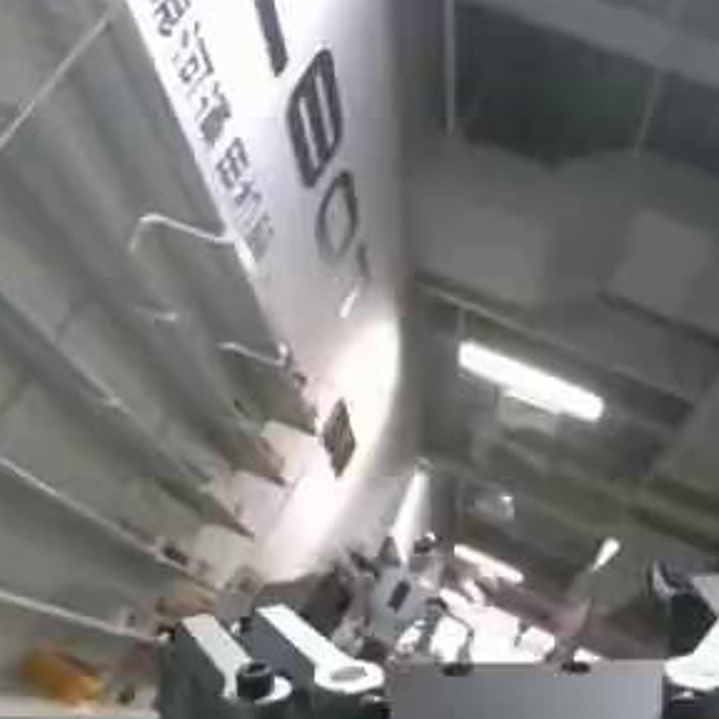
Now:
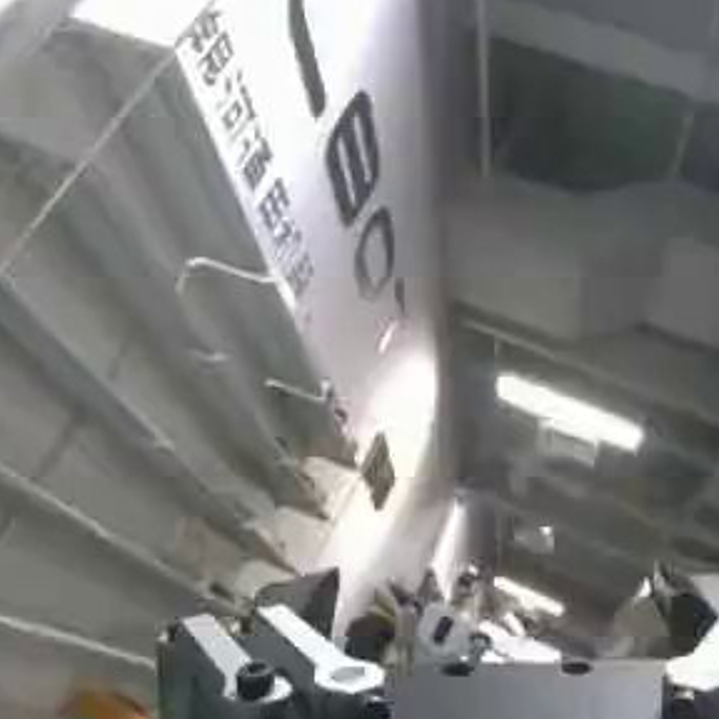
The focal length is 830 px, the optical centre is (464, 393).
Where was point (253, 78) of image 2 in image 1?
[211, 31]
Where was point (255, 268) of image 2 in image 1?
[212, 227]
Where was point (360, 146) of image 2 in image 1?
[323, 105]
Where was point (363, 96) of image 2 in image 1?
[326, 54]
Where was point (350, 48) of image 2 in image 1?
[313, 3]
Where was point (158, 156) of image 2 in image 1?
[109, 107]
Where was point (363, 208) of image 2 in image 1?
[325, 170]
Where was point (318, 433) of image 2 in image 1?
[276, 397]
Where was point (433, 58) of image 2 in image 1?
[398, 18]
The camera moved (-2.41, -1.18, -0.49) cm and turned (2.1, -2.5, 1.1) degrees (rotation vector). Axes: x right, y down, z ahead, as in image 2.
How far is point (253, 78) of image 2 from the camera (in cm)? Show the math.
In image 1: (211, 31)
Lens distortion: small
Without the rotation = (211, 31) rotated by (-2.1, 2.5, -1.1) degrees = (247, 75)
Disparity in x = 247 − 253 = -6 px, too small to triangulate
Depth by eye ≈ 275.4 cm
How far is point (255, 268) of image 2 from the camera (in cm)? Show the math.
In image 1: (212, 227)
Lens distortion: small
Without the rotation = (212, 227) rotated by (-2.1, 2.5, -1.1) degrees = (250, 265)
Disparity in x = 250 − 255 = -5 px, too small to triangulate
Depth by eye ≈ 273.4 cm
